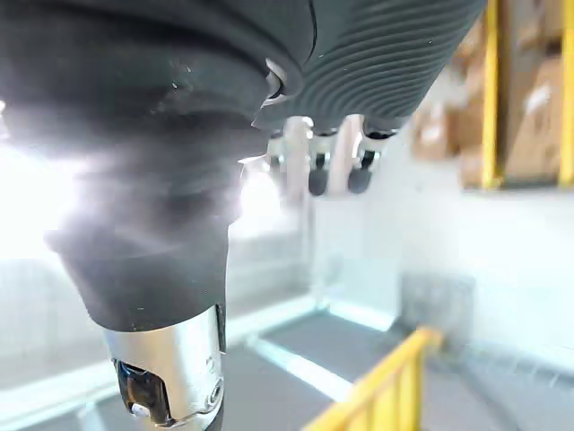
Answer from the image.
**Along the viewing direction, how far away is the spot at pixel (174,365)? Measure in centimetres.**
7

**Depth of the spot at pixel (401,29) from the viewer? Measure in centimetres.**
6

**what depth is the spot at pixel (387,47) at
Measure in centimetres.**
7

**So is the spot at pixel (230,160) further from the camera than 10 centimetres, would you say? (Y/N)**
N

